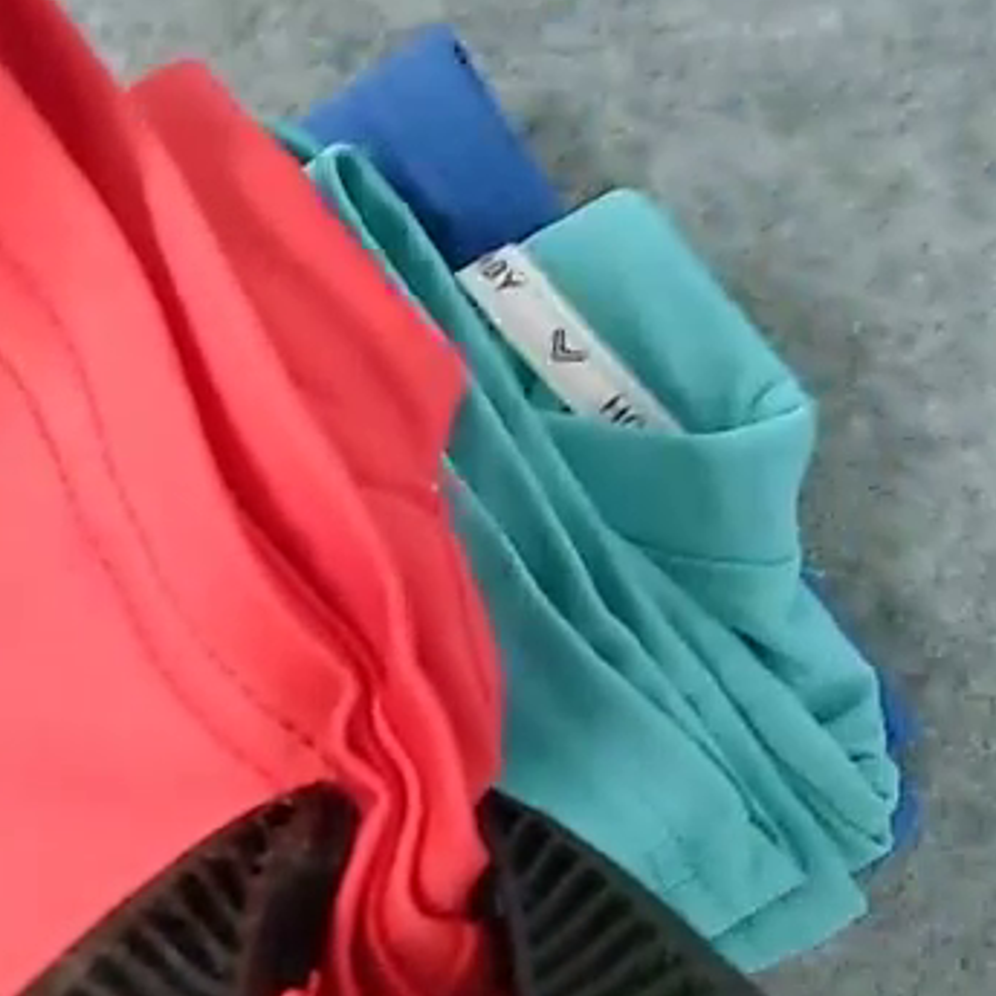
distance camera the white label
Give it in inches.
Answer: Maybe 7.8 inches.
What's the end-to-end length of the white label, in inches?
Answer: I make the white label about 1.3 inches.
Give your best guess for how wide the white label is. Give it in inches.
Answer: Close to 0.4 inches.
